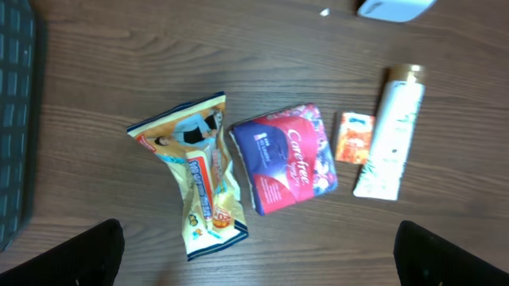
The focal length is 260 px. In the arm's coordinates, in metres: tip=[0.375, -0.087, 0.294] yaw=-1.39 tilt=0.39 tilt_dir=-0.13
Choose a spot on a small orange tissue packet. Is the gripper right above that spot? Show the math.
Small orange tissue packet: pixel (355, 128)
Where the gripper would land: (229, 147)
Offset right in the image ≈ 0.187 m
Offset up in the image ≈ 0.033 m
Image right, in the arm's axes = (cos(yaw), sin(yaw)) = (cos(-1.39), sin(-1.39)) = (0.180, -0.984)
Image up, in the arm's axes = (-sin(yaw), cos(yaw)) = (0.984, 0.180)
Move = offset right × image right + offset up × image up = 0.187 × (0.180, -0.984) + 0.033 × (0.984, 0.180) = (0.066, -0.178) m
Goal = tip + move = (0.375, -0.087) + (0.066, -0.178) = (0.441, -0.265) m
Distance to move = √(0.066² + (-0.178)²) = 0.190 m
Lined up (within 0.02 m)? 0.190 ≥ 0.02, so no
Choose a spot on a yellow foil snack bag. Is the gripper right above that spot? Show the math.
Yellow foil snack bag: pixel (180, 134)
Where the gripper would land: (229, 147)
Offset right in the image ≈ -0.063 m
Offset up in the image ≈ 0.024 m
Image right, in the arm's axes = (cos(yaw), sin(yaw)) = (cos(-1.39), sin(-1.39)) = (0.180, -0.984)
Image up, in the arm's axes = (-sin(yaw), cos(yaw)) = (0.984, 0.180)
Move = offset right × image right + offset up × image up = -0.063 × (0.180, -0.984) + 0.024 × (0.984, 0.180) = (0.012, 0.066) m
Goal = tip + move = (0.375, -0.087) + (0.012, 0.066) = (0.387, -0.021) m
Distance to move = √(0.012² + 0.066²) = 0.067 m
Lined up (within 0.02 m)? 0.067 ≥ 0.02, so no
